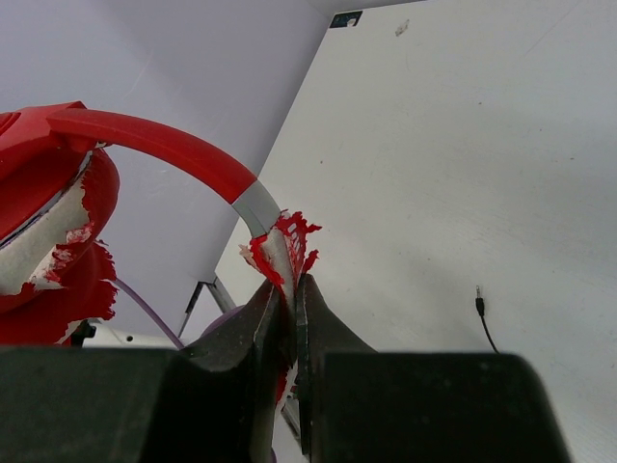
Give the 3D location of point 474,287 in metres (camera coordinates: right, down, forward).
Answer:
(0.198, 0.060, 0.449)

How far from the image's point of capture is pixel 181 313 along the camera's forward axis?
1.03 meters

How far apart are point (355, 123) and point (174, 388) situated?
72.1 cm

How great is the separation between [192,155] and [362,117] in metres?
0.63

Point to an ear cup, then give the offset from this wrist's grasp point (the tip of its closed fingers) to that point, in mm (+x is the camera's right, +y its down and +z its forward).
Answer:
(48, 222), offset (-83, -22, -22)

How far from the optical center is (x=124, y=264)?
0.90 meters

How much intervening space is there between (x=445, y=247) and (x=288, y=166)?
45.6 centimetres

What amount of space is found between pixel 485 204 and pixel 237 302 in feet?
1.89

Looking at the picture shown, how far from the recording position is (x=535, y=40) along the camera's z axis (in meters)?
0.47

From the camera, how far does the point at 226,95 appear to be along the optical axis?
0.86 m

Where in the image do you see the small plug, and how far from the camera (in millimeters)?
[479,304], 438 millimeters

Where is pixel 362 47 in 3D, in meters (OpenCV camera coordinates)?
(0.110, -0.384, 0.760)

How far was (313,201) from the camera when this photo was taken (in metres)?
0.74

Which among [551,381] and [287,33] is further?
[287,33]

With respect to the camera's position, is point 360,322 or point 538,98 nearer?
point 538,98

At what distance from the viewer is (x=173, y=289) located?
0.99m

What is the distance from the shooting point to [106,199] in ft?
0.46

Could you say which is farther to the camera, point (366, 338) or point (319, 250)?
point (319, 250)

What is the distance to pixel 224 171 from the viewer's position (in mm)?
115
